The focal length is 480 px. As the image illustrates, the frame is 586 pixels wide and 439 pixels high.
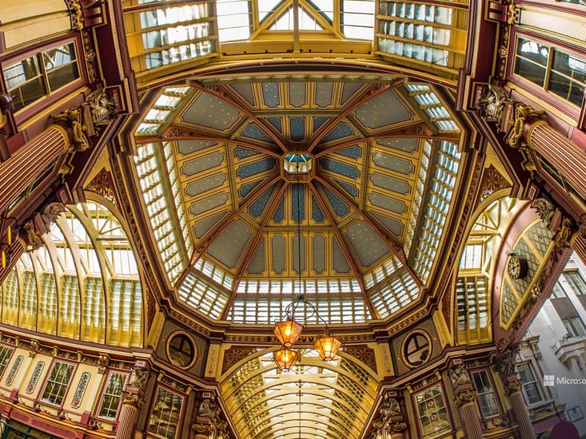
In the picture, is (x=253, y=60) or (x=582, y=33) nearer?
(x=582, y=33)

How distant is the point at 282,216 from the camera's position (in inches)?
1222

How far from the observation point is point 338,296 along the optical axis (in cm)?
3063

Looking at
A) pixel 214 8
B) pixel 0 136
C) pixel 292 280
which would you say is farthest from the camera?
pixel 292 280

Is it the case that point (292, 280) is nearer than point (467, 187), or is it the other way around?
point (467, 187)

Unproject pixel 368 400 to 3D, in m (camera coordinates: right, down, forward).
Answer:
(4.87, 11.61, 30.66)

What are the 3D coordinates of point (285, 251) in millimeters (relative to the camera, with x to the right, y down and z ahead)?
(-529, 2081, 31548)

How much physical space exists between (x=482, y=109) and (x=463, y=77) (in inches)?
48.8

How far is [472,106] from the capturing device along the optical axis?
1523 cm

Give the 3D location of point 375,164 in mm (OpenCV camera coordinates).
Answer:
(4765, -3218, 27676)

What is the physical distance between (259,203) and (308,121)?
679cm

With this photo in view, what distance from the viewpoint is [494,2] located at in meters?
13.6

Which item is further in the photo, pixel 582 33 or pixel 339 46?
pixel 339 46

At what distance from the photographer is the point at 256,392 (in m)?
34.0

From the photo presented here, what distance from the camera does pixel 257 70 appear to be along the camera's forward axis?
18.1m

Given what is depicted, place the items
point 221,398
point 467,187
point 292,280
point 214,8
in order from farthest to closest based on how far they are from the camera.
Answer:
point 292,280 → point 221,398 → point 467,187 → point 214,8

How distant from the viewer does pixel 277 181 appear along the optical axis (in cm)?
2961

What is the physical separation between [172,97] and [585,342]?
22683 millimetres

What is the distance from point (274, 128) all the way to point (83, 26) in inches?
554

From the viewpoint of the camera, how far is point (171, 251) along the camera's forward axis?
1051 inches

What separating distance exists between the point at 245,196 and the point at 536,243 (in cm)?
1663

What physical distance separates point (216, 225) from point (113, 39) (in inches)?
652

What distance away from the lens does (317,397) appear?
1532 inches
